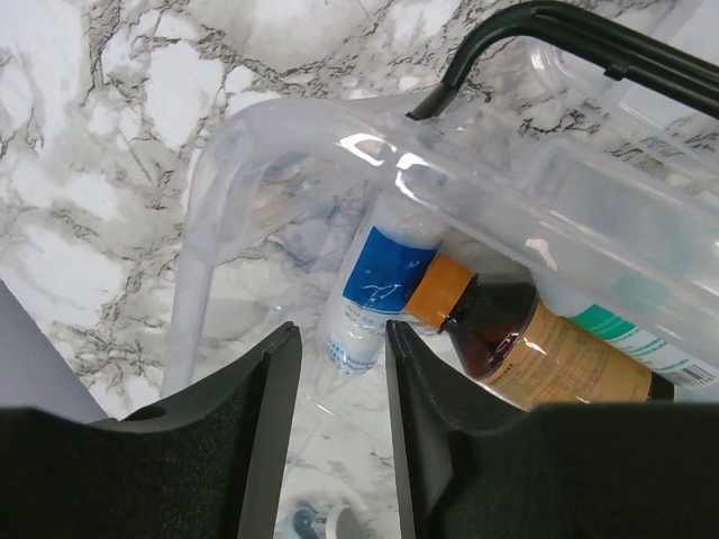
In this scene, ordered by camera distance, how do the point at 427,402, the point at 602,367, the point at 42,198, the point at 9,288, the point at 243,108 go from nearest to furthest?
the point at 427,402
the point at 602,367
the point at 243,108
the point at 42,198
the point at 9,288

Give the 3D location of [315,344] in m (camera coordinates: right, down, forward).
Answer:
(-0.028, 0.040, 0.254)

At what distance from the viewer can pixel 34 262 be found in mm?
329

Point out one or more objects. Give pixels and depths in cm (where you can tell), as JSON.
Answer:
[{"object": "clear wall", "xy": [215, 202]}, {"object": "blue label", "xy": [376, 282], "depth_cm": 17.6}, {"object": "brown bottle", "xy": [539, 349], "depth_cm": 15.6}]

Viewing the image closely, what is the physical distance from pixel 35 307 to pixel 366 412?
292 millimetres

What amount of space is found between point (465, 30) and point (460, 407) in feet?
0.47

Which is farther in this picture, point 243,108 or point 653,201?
point 243,108

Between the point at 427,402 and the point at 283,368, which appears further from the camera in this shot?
the point at 283,368

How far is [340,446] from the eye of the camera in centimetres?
28.5

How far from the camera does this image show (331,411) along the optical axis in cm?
27.4

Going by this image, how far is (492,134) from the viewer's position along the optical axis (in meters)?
0.17

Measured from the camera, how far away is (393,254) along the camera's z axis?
168 mm

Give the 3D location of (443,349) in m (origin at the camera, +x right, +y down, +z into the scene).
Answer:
(0.040, 0.038, 0.223)

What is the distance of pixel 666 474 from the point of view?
0.03 m

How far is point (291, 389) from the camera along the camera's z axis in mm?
131

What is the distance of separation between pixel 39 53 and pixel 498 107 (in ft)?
0.82

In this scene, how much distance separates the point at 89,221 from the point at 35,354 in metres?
0.18

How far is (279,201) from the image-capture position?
0.22 meters
